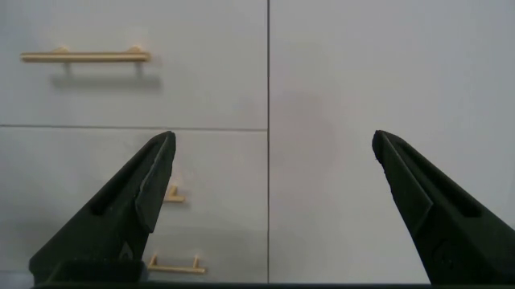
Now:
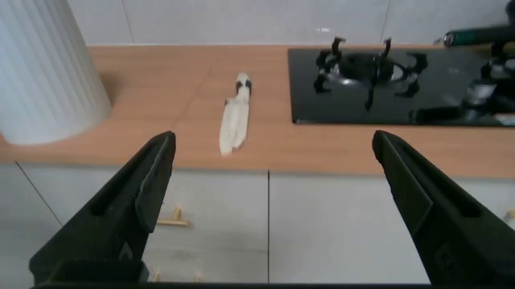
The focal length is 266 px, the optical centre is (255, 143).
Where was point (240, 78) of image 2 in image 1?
out of view
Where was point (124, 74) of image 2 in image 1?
out of view
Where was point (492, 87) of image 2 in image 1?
out of view
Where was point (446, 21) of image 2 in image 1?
out of view
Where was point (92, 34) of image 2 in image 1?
out of view
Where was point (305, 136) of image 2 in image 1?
out of view
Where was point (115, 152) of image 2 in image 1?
out of view
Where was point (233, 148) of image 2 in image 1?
out of view
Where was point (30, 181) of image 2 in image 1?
out of view
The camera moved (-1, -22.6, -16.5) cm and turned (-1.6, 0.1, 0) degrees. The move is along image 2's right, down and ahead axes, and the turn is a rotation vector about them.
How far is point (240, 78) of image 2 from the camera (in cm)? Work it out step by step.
Match in image 1: out of view, so can't triangulate
Estimated depth ≈ 50.3 cm
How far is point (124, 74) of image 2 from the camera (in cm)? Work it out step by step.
Match in image 1: out of view, so can't triangulate
Estimated depth ≈ 61.4 cm
